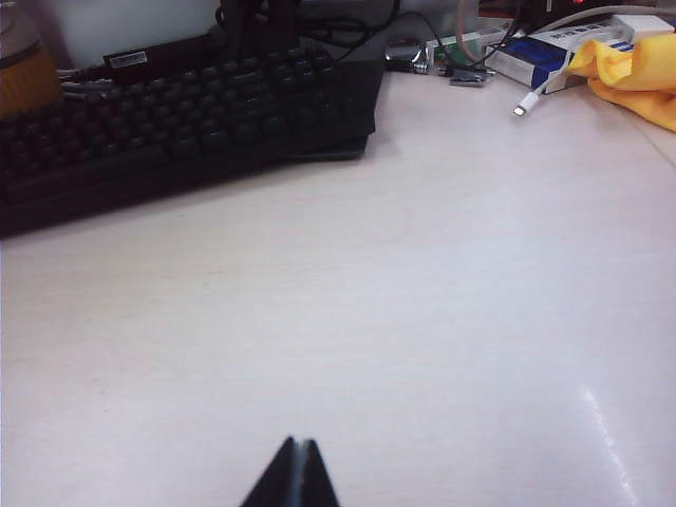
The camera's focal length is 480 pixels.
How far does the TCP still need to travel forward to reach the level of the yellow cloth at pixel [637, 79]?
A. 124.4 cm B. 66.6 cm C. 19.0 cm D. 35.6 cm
D. 35.6 cm
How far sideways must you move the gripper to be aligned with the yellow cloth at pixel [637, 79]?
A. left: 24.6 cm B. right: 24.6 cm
B. right: 24.6 cm
